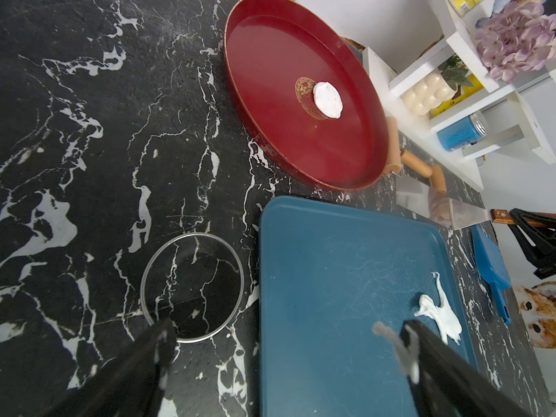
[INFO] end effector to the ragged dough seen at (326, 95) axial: 35.2 centimeters.
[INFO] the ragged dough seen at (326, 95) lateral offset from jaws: 6.0 centimeters right.
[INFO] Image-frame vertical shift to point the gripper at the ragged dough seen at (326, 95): Up.
